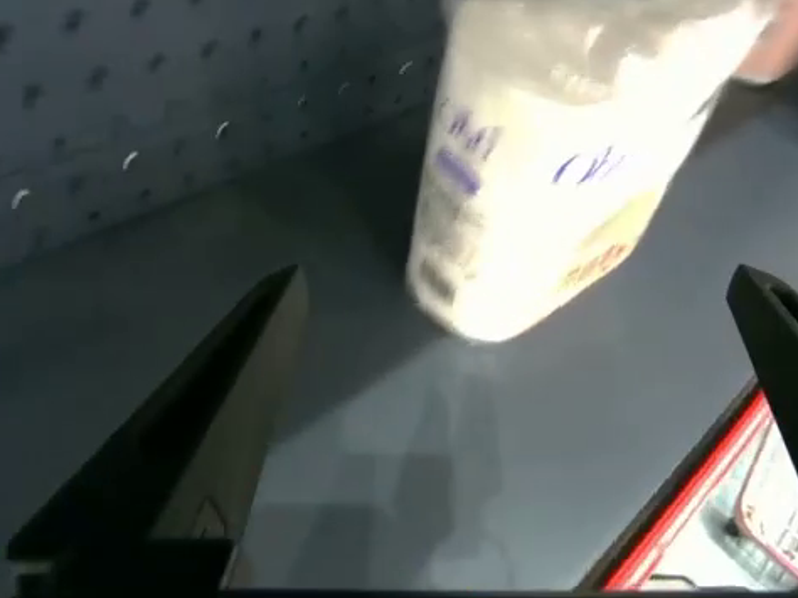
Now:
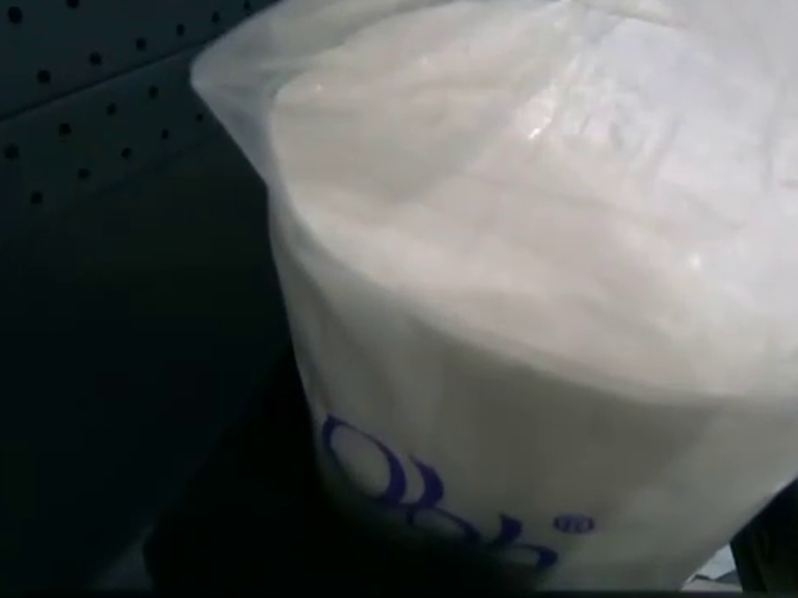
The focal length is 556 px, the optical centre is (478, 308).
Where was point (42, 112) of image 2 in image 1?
[328, 77]
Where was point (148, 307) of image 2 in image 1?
[359, 248]
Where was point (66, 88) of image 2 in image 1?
[348, 61]
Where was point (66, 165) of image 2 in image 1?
[327, 116]
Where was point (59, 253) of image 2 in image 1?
[307, 183]
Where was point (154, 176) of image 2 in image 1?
[379, 132]
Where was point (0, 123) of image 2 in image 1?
[301, 84]
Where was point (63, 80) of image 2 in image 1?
[348, 56]
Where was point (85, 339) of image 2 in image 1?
[315, 260]
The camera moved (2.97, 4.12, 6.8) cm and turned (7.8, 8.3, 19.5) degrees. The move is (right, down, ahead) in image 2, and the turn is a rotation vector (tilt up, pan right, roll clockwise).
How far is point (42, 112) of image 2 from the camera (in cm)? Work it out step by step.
Match in image 1: (328, 77)
Lens distortion: small
Without the rotation = (328, 77) rotated by (-7.8, -8.3, -19.5) degrees = (188, 226)
Shift in x = 188 − 42 = 146 px
Pixels from centre = 188 − 478 = -290 px
Depth = (focal length × move right − pixels from centre × move ahead) ÷ shift = (556 × 2.97 − (-290) × 6.8) ÷ 146 = (1651.32 − (-1972)) ÷ 146 = 3623.32 ÷ 146 = 24.8 cm
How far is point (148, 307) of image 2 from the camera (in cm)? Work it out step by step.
Match in image 1: (359, 248)
Lens distortion: small
Without the rotation = (359, 248) rotated by (-7.8, -8.3, -19.5) degrees = (272, 381)
Shift in x = 272 − 148 = 124 px
Pixels from centre = 272 − 478 = -206 px
Depth = (focal length × move right − pixels from centre × move ahead) ÷ shift = (556 × 2.97 − (-206) × 6.8) ÷ 124 = (1651.32 − (-1400.8)) ÷ 124 = 3052.12 ÷ 124 = 24.6 cm
